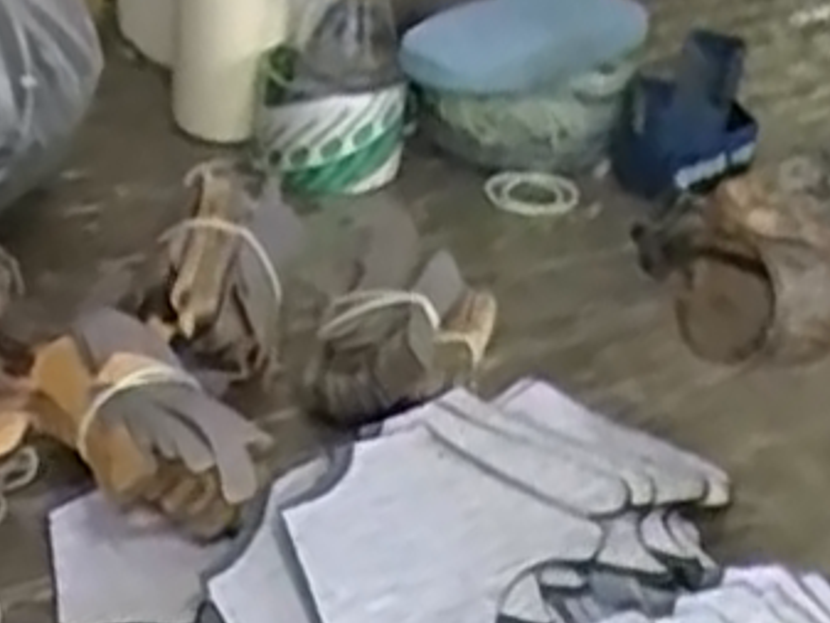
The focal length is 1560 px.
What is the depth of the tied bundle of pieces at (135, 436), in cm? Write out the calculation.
Endpoints: (44, 343), (233, 523)
Real size ≈ 10.3 cm
Size in pixels = √((233 - 44)² + (523 - 343)²) = 261 px
Depth = focal length · real size / size in pixels = 1560 · 10.3 / 261 = 61.6 cm
